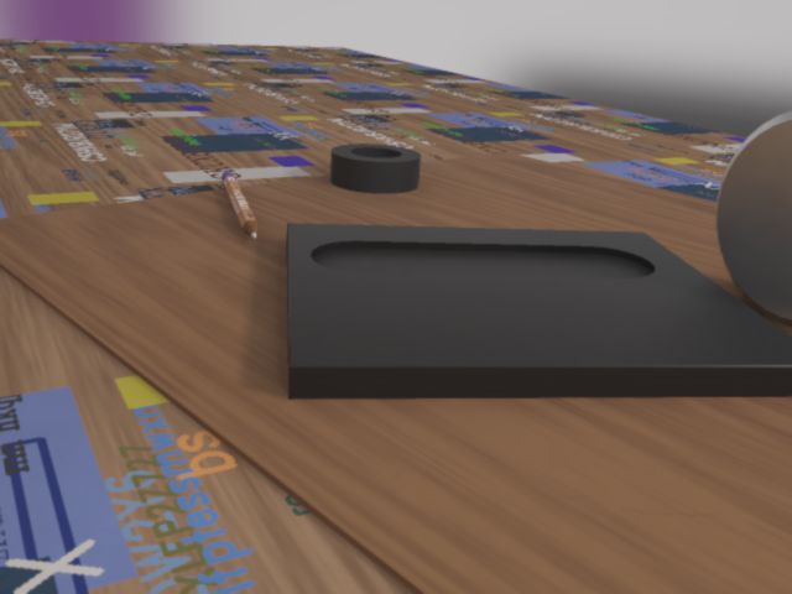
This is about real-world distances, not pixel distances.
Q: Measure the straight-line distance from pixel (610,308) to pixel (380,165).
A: 215 mm
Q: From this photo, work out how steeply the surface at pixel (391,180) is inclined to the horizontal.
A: 90 degrees
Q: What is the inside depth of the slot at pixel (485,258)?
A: 3 mm
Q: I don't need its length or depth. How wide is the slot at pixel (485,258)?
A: 43 mm
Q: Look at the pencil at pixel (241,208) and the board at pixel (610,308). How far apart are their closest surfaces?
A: 14 mm
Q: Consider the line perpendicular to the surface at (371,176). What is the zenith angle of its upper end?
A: 90 degrees
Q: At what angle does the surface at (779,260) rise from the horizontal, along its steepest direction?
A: 90 degrees
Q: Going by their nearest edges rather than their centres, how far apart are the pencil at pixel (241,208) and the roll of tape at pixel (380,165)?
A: 58 mm
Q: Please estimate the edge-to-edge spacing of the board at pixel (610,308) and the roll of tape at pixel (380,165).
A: 105 mm
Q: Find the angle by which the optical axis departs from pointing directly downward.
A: 69 degrees
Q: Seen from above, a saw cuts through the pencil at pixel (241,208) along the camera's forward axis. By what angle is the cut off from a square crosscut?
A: 73 degrees
